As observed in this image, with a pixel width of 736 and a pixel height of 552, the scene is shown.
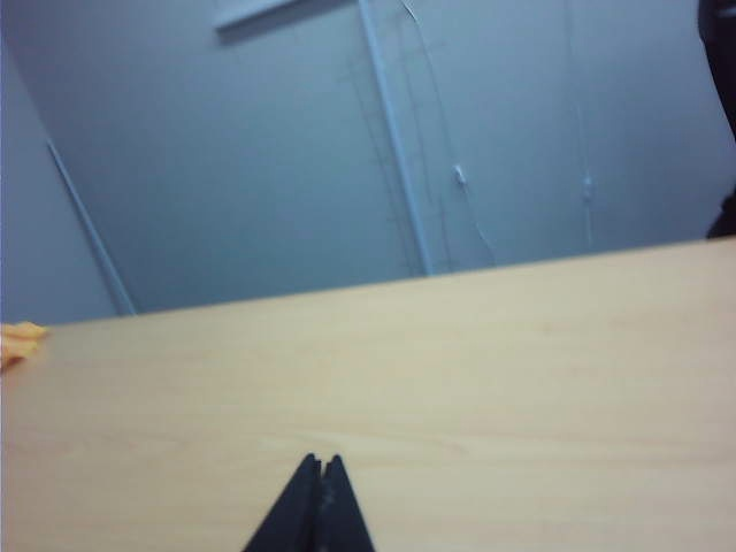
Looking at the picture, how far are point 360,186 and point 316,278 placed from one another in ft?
1.69

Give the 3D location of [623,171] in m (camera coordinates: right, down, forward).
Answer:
(0.871, -0.358, 1.837)

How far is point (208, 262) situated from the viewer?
259.3 centimetres

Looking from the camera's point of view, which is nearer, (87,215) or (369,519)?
(369,519)

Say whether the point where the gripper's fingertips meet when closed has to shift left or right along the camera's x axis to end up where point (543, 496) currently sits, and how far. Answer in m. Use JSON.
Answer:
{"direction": "right", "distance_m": 0.124}

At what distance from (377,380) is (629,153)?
1.61m

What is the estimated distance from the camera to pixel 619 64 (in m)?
1.71

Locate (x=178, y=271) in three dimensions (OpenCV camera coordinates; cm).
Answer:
(-100.0, -1.2, 267.9)

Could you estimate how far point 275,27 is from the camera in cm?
200.9

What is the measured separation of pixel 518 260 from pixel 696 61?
0.88m

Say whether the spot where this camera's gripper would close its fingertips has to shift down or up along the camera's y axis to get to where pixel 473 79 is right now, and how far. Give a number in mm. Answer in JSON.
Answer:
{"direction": "up", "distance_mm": 730}

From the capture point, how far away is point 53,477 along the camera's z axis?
21.67 inches

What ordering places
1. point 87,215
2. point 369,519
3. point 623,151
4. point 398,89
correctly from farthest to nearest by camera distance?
1. point 87,215
2. point 398,89
3. point 623,151
4. point 369,519

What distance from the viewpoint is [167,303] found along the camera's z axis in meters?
2.81

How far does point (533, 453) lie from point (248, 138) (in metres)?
2.08

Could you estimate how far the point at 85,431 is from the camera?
24.77 inches

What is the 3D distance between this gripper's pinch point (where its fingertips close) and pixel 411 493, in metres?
0.33

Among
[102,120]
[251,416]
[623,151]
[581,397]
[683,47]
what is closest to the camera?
[581,397]

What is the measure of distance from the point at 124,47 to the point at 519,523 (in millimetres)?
2490

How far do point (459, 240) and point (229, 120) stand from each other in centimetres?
109.9

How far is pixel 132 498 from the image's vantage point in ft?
1.58

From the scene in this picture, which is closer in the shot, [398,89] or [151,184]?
[398,89]

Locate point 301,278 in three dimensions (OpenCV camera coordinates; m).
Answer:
(-0.344, 0.021, 2.469)

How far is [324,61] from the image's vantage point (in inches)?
78.92

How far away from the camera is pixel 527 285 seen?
0.68 metres

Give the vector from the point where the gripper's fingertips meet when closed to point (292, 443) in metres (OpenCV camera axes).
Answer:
(-0.068, 0.122, 0.398)
